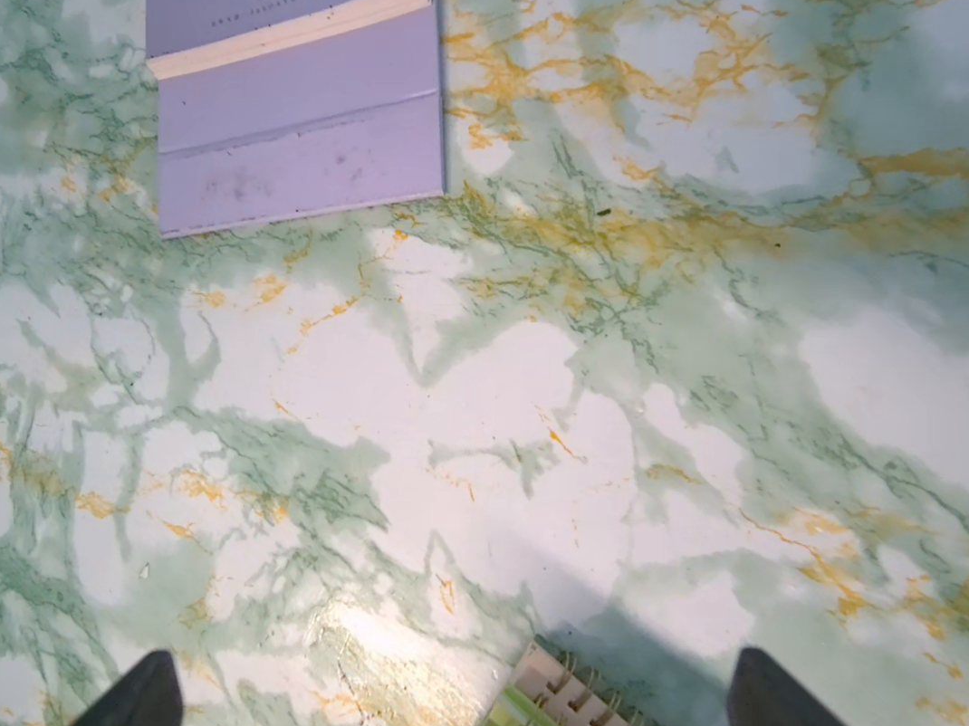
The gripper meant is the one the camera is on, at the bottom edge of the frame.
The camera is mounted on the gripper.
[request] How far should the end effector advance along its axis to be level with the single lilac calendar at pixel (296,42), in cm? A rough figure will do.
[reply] 24cm ahead.
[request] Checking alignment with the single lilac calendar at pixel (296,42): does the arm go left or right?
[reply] Confirmed: left.
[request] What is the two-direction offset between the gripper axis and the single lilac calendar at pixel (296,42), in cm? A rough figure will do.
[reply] It's 7cm left and 8cm up.
